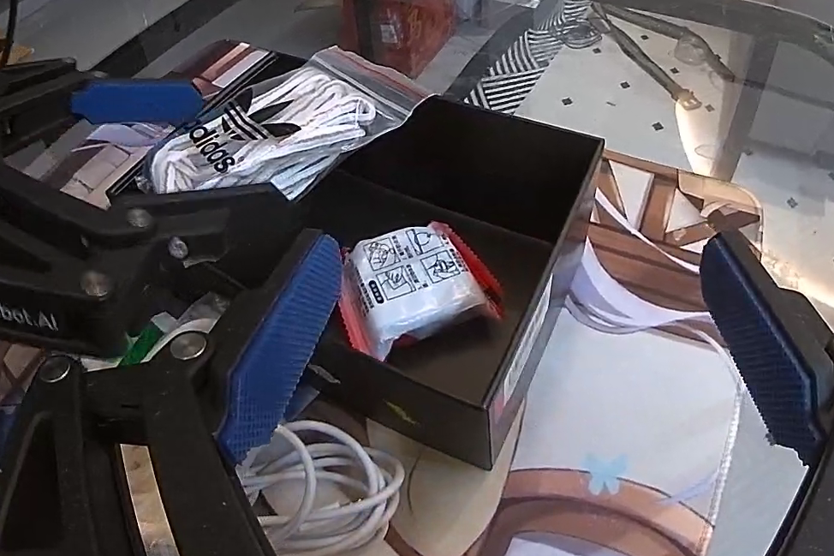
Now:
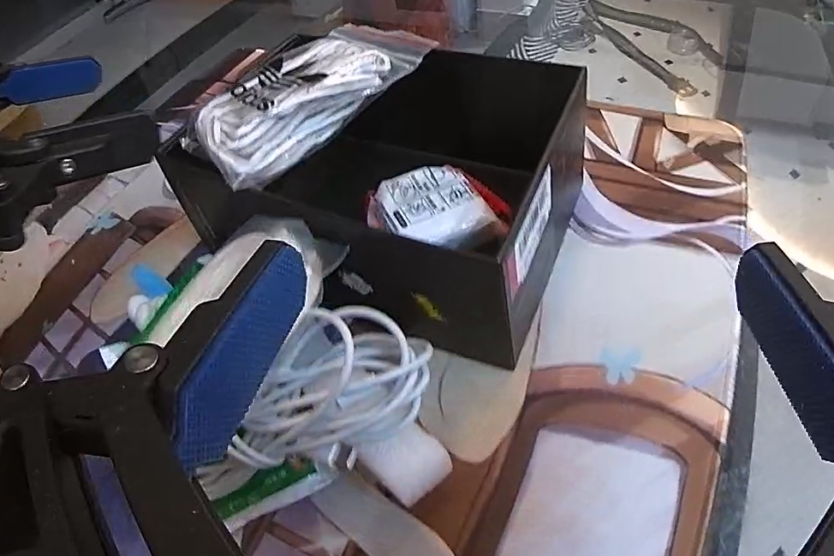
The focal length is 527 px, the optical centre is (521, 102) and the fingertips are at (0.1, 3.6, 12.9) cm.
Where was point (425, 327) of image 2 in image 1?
[398, 425]
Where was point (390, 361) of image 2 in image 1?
[355, 477]
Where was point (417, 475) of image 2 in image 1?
out of view
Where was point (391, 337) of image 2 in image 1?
[355, 459]
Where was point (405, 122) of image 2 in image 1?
[390, 170]
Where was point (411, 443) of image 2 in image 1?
out of view
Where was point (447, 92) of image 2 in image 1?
[441, 146]
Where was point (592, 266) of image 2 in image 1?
[585, 355]
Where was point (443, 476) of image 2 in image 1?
out of view
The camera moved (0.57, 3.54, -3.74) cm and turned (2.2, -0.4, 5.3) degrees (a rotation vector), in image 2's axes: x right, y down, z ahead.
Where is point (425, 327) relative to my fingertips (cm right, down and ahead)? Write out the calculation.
In image 1: (398, 425)
Lens distortion: too large to triangulate
Depth ≈ 19.3 cm
Right of the camera ≈ -3.8 cm
Down from the camera ≈ 8.9 cm
From the fingertips = (right, down, depth) - fingertips = (-3.8, 8.9, 19.3) - (0.1, 3.6, 12.9) = (-3.9, 5.3, 6.4) cm
Between the fingers? no
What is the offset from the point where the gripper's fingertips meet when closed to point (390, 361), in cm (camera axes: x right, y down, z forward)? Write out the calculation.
In image 1: (355, 477)
Lens distortion: too large to triangulate
Depth ≈ 14.9 cm
Right of the camera ≈ -4.2 cm
Down from the camera ≈ 8.2 cm
From the fingertips = (right, down, depth) - fingertips = (-4.2, 8.2, 14.9) - (0.1, 3.6, 12.9) = (-4.3, 4.6, 2.0) cm
Between the fingers? no
